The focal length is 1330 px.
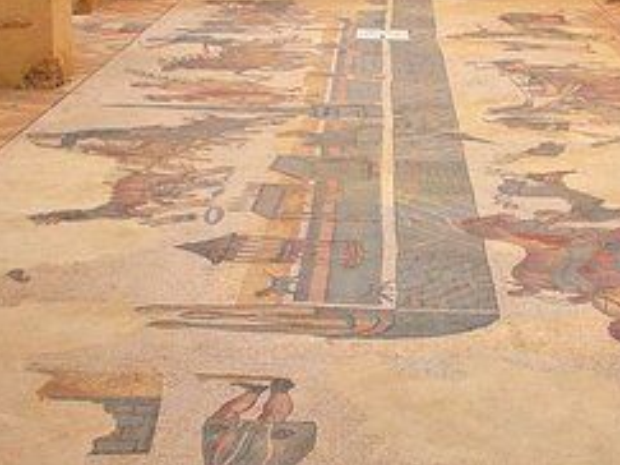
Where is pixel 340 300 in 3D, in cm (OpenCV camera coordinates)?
(10, 21, 409)

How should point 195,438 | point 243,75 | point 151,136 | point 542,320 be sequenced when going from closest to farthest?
1. point 195,438
2. point 542,320
3. point 151,136
4. point 243,75

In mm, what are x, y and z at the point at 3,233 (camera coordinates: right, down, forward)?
(-1080, 4, 4763)

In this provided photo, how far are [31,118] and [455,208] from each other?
2.46 meters

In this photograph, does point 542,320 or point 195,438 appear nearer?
point 195,438

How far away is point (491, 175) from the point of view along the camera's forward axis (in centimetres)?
557

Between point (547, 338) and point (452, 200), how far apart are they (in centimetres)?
147

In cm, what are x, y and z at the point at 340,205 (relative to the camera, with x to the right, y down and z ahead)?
(12, -10, 515)

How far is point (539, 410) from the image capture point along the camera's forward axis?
333 cm

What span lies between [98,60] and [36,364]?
15.5 feet

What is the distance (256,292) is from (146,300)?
0.34m

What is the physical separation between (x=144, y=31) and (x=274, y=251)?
4.95 metres

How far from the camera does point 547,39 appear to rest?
9.06m

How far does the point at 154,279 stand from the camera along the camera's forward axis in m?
4.29

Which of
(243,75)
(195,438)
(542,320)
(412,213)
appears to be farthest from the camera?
(243,75)

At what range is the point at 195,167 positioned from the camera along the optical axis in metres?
5.69

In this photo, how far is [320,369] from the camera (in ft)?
11.8

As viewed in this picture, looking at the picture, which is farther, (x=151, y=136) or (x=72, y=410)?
(x=151, y=136)

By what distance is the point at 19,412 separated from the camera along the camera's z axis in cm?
334

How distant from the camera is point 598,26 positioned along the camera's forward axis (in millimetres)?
9661

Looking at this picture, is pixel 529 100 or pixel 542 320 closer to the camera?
pixel 542 320

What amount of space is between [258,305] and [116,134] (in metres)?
2.43

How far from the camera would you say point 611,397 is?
3.41 m
